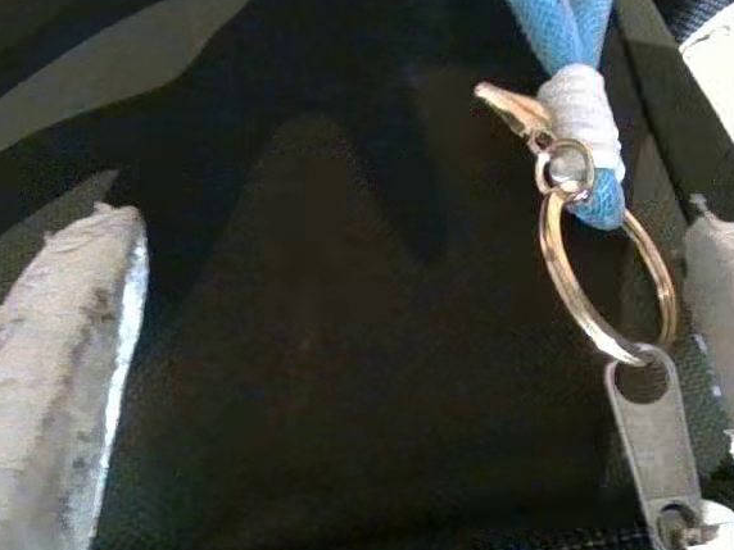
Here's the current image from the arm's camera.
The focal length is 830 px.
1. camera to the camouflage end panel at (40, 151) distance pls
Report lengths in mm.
158 mm
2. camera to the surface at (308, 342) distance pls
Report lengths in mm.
135 mm
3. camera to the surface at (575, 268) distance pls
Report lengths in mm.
136 mm
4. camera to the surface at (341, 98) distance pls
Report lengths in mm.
156 mm
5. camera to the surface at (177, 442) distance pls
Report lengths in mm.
128 mm
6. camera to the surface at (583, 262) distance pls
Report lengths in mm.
137 mm
